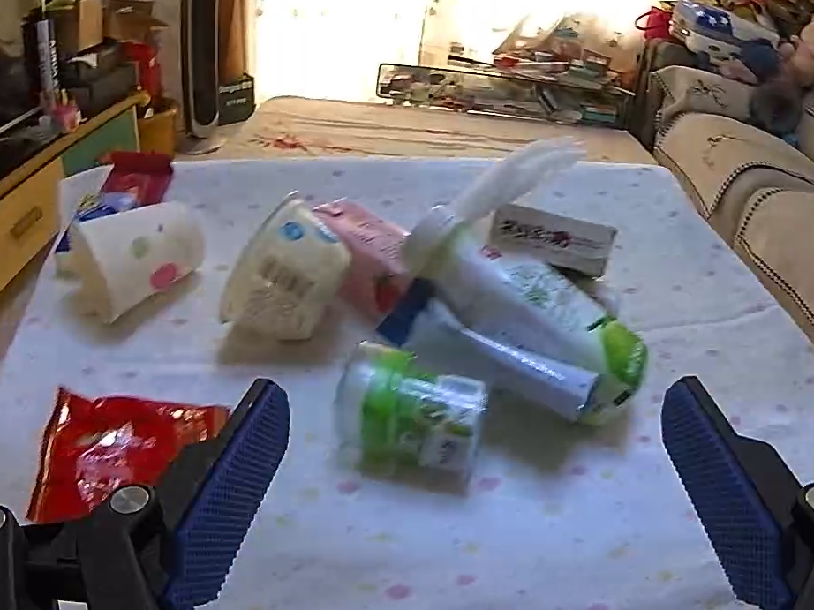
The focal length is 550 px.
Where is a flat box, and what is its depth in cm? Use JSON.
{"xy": [554, 237], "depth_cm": 32.4}
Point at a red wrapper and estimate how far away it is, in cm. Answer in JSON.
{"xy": [122, 453], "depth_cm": 21.7}
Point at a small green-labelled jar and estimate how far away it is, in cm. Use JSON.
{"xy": [413, 409], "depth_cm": 23.7}
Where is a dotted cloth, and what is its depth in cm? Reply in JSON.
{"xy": [475, 594], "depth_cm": 20.2}
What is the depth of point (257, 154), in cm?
186.1
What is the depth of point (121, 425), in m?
0.230
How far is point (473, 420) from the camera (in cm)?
23.6
